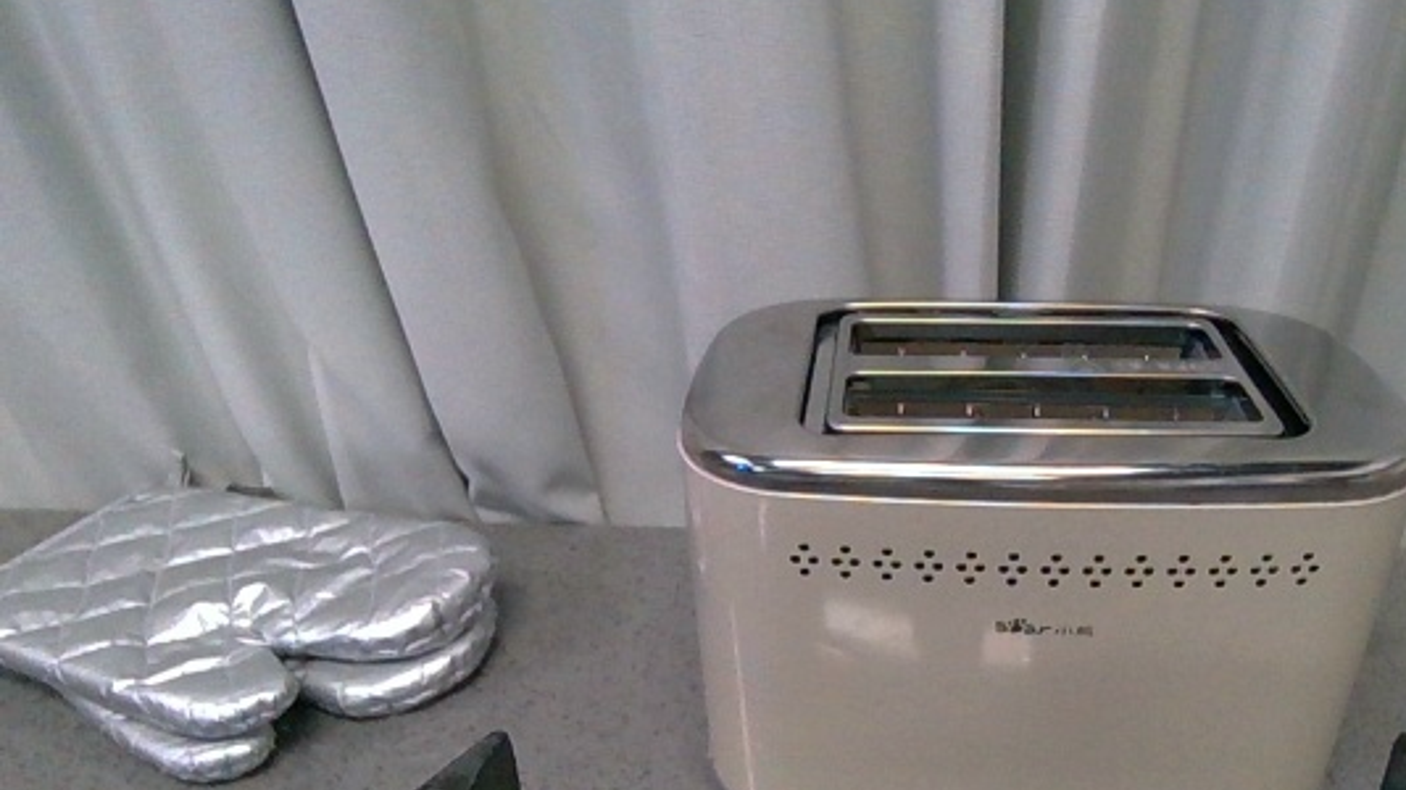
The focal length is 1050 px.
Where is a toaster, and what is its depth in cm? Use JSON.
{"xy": [1043, 564], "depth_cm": 33.7}
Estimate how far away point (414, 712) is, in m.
0.494
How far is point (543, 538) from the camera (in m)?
0.618
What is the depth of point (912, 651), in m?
0.356
